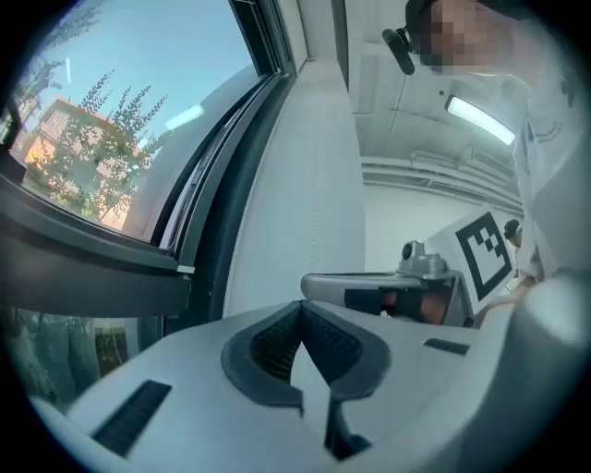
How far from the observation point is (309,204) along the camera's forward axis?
0.798 feet

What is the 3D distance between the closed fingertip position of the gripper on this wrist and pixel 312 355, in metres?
0.046

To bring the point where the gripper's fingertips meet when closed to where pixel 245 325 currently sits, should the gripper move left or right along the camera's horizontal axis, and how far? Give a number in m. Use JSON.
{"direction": "left", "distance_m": 0.037}

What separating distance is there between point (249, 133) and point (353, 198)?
0.964ft

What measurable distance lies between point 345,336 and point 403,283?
0.066m

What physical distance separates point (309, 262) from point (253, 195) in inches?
7.17

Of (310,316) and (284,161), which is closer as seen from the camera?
(310,316)

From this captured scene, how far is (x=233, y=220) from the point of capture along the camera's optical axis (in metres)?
0.242

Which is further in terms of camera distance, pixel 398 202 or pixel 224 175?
pixel 398 202

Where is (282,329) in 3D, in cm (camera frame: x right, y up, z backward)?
(-1.0, -6.2, -8.0)

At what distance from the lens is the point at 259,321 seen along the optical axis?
0.239 feet

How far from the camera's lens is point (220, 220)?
0.233 meters

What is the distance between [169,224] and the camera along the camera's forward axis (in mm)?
228

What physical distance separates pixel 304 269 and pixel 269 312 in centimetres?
13.0

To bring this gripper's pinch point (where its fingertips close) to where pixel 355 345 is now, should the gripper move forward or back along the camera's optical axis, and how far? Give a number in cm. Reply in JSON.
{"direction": "back", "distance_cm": 5.4}

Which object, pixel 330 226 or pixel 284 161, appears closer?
pixel 330 226

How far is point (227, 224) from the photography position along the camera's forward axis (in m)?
0.231

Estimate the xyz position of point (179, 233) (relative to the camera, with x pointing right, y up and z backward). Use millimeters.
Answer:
(-190, 2, -187)

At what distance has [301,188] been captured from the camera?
0.258 m

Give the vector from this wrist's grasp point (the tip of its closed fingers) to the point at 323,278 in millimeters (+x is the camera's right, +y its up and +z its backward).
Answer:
(16, 14, -11)

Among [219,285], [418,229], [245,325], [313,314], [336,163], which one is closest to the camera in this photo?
[245,325]

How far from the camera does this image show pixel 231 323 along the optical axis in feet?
0.223

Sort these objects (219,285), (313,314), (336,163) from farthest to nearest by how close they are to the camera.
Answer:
(336,163)
(219,285)
(313,314)

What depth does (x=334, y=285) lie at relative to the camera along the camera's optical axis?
11.1 cm

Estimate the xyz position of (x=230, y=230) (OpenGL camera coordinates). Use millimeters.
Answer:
(-120, 7, -236)

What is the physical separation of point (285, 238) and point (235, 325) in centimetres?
17.5

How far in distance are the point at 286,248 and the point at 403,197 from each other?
2260mm
